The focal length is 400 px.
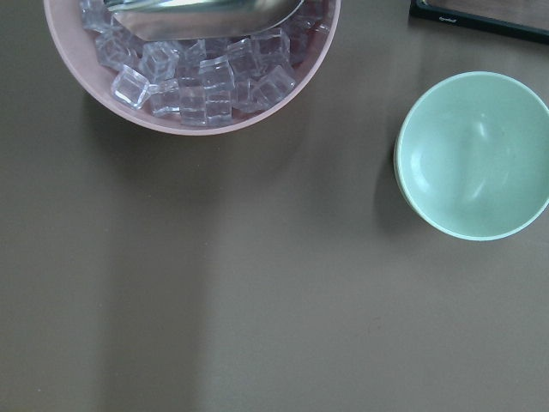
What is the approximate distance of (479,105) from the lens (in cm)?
34.5

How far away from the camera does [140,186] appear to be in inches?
14.16

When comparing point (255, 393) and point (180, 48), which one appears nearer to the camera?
point (180, 48)

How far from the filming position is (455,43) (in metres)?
0.373

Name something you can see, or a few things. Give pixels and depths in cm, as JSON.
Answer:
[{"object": "green bowl", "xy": [471, 154], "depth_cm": 36.5}]

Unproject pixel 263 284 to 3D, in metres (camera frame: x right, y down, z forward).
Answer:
(-0.011, 0.074, 0.366)

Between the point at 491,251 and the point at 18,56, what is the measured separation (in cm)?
47.0

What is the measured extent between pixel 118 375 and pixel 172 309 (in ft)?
0.253

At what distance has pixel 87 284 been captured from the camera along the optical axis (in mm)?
358

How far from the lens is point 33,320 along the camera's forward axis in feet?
1.167

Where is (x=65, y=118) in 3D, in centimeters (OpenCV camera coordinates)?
(-18.9, -7.8, 35.6)

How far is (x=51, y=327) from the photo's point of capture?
357mm

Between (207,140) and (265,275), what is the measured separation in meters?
0.135

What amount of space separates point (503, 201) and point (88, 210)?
1.206ft

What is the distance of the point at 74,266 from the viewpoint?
1.172 feet

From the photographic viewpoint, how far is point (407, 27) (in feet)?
1.217

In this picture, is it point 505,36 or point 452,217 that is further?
point 505,36

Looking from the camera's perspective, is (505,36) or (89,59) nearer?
(89,59)
